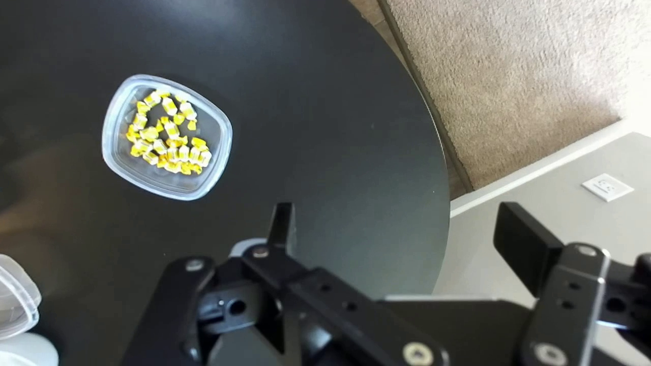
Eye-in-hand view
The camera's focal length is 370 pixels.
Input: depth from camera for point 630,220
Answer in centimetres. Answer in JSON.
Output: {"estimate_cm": 98}
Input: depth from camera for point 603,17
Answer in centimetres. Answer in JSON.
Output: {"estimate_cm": 121}
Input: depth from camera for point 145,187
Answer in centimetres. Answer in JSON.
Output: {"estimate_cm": 59}
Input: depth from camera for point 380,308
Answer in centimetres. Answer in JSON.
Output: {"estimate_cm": 8}
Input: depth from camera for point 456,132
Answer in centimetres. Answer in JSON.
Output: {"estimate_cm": 139}
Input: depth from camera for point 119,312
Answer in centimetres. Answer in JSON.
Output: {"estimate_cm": 75}
